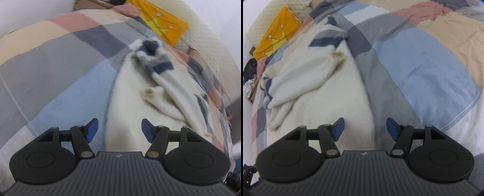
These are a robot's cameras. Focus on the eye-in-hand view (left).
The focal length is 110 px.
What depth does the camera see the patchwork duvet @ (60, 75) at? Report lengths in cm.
21.8
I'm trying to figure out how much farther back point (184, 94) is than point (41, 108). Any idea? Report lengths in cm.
17.5
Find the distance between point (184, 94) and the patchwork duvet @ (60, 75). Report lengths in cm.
36.7
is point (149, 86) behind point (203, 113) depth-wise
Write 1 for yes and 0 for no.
0
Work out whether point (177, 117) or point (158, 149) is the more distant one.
point (177, 117)
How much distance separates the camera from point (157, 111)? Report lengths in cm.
28.4
